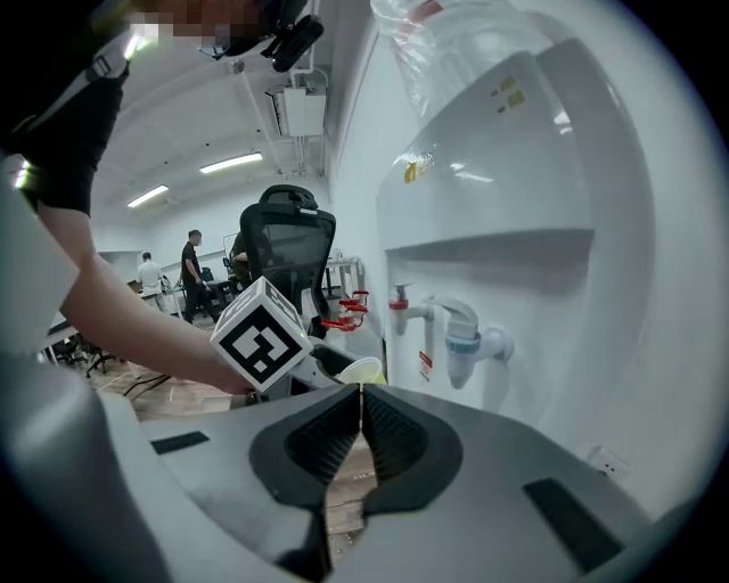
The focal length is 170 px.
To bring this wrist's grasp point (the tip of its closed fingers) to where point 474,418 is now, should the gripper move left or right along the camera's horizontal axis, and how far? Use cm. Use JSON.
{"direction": "right", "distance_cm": 5.4}

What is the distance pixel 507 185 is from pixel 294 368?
0.204m

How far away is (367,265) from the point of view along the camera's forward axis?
4.495 feet

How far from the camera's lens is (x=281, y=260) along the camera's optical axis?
26.21 inches

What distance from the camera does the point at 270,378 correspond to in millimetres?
126

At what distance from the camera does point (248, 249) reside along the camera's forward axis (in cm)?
53.5

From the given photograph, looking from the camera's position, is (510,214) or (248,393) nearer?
(510,214)

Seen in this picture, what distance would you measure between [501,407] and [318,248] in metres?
0.840

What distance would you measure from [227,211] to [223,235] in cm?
52.5

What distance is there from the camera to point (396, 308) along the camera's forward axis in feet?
0.647

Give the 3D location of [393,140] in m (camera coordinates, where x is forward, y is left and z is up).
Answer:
(0.643, -0.134, 0.725)

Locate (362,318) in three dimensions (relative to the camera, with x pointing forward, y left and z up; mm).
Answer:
(674, 9, -94)

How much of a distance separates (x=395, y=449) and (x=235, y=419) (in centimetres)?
7.5

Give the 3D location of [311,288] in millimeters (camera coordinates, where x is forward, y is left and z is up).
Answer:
(806, 257, 29)

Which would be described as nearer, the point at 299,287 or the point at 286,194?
the point at 286,194

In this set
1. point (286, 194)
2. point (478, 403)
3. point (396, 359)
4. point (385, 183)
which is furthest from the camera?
point (286, 194)

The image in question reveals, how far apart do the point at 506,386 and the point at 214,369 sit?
28.0 centimetres

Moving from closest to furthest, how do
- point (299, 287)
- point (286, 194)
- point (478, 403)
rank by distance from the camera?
point (478, 403) → point (286, 194) → point (299, 287)

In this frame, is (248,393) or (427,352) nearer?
(248,393)

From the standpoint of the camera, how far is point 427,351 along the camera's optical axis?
0.741 ft

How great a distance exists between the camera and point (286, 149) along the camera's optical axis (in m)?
2.386

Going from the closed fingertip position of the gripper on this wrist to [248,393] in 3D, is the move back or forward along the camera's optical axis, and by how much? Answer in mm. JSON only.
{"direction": "forward", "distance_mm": 49}

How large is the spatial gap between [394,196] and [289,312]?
0.566 ft

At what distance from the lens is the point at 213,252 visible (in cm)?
288.8

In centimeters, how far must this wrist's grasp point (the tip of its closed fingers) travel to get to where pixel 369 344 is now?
54.8

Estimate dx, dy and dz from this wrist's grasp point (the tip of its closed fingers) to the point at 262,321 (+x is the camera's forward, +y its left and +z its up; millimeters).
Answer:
(14, 72, 32)

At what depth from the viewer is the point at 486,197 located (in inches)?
2.99
